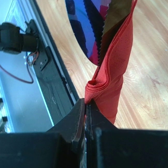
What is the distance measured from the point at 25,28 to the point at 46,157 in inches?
28.52

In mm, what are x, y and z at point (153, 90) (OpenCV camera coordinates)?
(133, 12, 313)

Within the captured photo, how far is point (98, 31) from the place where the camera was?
11.4cm

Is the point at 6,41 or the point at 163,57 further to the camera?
the point at 6,41

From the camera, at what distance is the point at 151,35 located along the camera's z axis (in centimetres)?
31.2

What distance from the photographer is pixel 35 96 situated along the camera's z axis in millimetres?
639

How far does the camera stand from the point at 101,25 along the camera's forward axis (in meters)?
0.113

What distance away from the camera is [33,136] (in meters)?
0.034

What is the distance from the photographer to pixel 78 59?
46.0 cm

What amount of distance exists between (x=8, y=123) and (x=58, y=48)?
0.556 m

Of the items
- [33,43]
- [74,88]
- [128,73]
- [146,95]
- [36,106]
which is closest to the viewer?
[146,95]

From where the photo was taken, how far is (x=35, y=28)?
61.0cm

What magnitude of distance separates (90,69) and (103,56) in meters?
0.305

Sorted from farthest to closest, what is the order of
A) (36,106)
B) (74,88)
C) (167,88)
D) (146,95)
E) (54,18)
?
1. (36,106)
2. (54,18)
3. (74,88)
4. (146,95)
5. (167,88)

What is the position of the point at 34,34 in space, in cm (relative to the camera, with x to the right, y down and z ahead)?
(-18.0, -18.2, 60.3)

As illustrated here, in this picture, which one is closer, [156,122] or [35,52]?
[156,122]

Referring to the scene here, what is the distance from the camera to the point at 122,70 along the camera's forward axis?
133mm

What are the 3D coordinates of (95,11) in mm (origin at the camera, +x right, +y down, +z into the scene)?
(8, -48, 109)

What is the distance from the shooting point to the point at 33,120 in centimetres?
66.0

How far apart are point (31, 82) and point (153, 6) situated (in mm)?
495

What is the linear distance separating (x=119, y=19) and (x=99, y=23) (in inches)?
0.54

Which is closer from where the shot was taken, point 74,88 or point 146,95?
point 146,95
